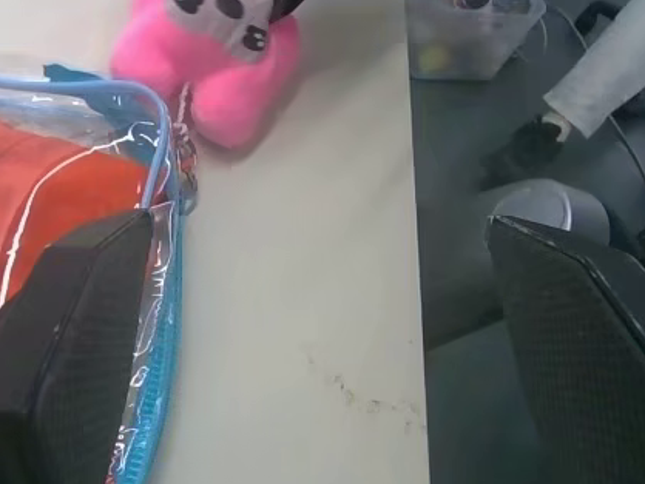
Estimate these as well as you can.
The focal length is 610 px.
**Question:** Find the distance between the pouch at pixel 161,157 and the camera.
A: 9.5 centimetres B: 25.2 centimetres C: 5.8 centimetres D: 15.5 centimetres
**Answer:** B

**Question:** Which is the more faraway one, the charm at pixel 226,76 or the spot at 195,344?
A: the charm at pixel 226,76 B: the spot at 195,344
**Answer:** A

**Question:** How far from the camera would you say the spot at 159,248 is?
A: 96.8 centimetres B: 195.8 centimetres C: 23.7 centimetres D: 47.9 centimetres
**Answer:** C

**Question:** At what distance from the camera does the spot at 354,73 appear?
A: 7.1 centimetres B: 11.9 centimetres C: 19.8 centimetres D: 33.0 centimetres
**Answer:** D

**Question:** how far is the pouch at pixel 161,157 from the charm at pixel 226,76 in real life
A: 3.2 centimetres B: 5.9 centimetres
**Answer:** B

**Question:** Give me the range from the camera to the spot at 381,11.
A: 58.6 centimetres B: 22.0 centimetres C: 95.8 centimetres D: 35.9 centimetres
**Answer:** D

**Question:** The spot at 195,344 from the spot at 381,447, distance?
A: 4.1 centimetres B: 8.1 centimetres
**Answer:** B

